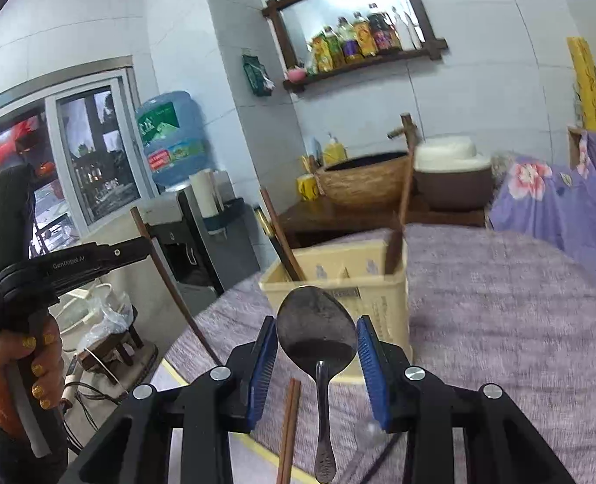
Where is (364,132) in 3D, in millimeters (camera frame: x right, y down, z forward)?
(293, -504, 1123)

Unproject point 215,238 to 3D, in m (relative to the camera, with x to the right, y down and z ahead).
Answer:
(-0.331, -0.015, 1.044)

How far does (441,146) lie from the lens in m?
0.593

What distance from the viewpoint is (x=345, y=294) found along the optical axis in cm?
22.7

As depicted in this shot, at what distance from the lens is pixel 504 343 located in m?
0.242

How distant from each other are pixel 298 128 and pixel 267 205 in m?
1.092

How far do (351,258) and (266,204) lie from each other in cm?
11.5

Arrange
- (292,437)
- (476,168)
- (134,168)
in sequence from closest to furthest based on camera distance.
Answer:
1. (292,437)
2. (476,168)
3. (134,168)

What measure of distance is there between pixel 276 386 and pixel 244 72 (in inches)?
44.59

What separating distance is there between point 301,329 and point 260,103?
1145 millimetres

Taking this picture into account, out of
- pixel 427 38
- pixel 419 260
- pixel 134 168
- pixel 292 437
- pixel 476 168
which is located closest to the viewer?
pixel 292 437

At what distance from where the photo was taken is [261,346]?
0.309 feet

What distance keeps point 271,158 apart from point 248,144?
0.468 ft

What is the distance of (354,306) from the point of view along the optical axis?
0.757 feet

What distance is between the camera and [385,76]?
37.27 inches

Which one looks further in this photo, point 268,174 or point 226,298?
point 268,174

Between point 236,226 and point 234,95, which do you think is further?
point 236,226

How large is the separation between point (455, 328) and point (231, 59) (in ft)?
3.817

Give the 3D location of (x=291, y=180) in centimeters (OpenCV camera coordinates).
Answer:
(-3.2, -28.5, 121.4)

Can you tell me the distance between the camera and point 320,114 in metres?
1.185

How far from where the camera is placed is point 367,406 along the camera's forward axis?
25.1 centimetres

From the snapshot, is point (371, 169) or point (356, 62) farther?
point (356, 62)

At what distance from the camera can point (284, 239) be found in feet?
1.005
